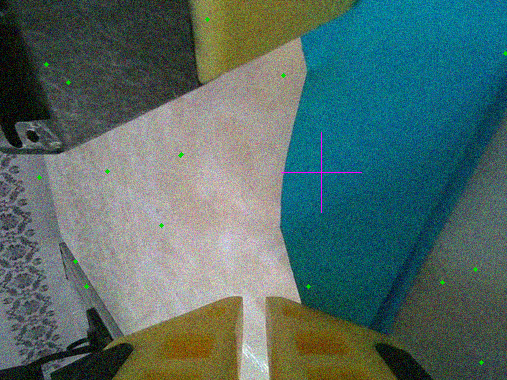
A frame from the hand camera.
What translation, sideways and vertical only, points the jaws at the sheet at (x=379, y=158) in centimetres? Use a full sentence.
To line the gripper up with the sheet at (x=379, y=158), it should move 2.8 centimetres right and 4.8 centimetres up.
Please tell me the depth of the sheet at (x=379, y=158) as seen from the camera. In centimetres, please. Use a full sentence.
The sheet at (x=379, y=158) lies at roughly 7.2 centimetres from the camera.
